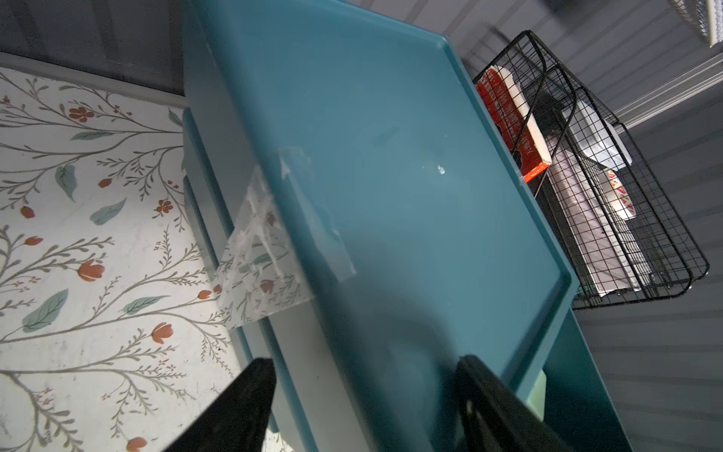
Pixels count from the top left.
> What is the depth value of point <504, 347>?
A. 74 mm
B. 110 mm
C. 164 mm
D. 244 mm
B
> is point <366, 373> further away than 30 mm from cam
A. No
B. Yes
B
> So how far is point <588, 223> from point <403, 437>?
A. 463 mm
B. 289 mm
A
